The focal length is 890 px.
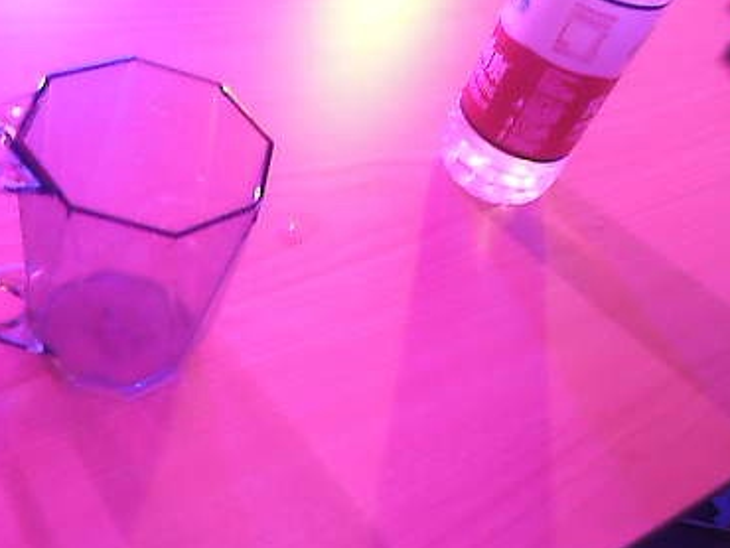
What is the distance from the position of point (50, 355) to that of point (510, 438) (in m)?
0.19

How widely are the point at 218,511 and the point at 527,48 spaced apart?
238mm

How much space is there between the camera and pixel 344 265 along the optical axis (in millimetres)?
422

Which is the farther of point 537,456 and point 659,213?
point 659,213

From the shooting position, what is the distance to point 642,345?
0.45m

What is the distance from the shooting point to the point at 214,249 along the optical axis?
0.28 meters

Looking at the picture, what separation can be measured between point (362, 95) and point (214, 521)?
0.910 ft

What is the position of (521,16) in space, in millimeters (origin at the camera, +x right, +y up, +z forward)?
(69, 113, 398)

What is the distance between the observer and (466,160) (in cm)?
46.3

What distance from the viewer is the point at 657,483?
39.7 cm

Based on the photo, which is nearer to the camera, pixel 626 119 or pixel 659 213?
pixel 659 213

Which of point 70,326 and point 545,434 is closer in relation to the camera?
point 70,326

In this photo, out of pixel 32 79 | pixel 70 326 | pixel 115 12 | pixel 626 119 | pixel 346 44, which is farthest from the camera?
pixel 626 119

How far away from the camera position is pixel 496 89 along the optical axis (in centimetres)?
42.5

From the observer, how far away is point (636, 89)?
612mm

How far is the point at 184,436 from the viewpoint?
0.34 metres

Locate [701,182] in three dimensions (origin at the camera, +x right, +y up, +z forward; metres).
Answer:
(0.206, 0.056, 0.563)

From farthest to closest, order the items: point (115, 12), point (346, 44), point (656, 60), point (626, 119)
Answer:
point (656, 60)
point (626, 119)
point (346, 44)
point (115, 12)

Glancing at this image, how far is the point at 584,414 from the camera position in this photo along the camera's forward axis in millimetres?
409

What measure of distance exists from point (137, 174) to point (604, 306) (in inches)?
9.86

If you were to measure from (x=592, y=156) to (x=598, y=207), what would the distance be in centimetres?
4.5

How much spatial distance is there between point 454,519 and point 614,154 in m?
0.29

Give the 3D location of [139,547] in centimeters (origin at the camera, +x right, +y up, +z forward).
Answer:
(-7.8, -9.4, 30.5)
